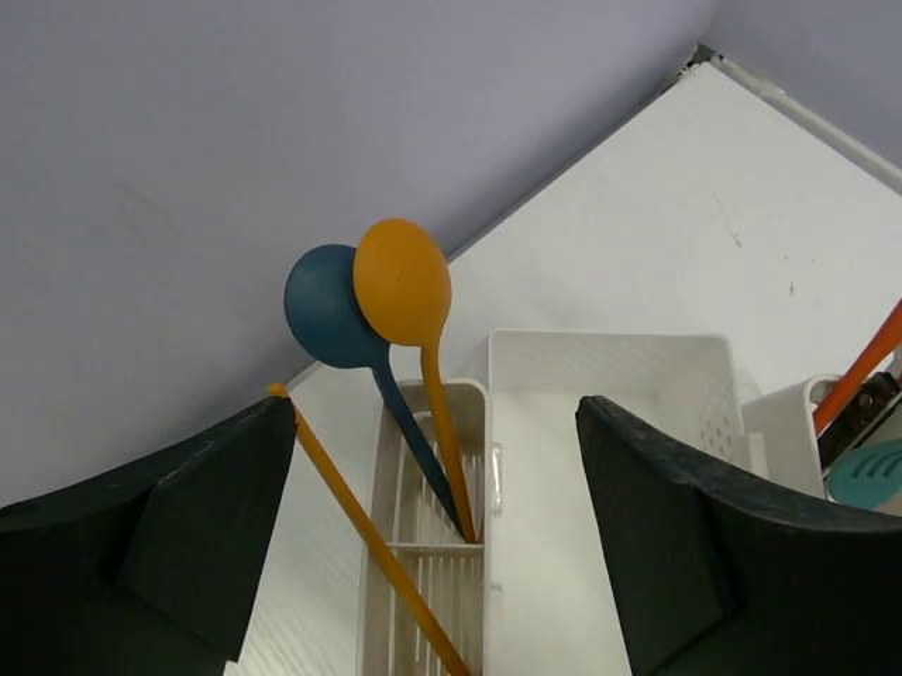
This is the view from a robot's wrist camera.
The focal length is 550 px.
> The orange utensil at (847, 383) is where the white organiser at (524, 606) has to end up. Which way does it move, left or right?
Right
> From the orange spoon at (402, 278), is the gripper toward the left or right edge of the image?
Right
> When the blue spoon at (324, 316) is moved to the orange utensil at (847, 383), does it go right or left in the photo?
Right
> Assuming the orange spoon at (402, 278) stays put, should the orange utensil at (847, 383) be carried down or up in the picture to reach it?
Up
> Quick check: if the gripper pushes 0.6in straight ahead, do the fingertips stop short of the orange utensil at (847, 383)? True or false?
True
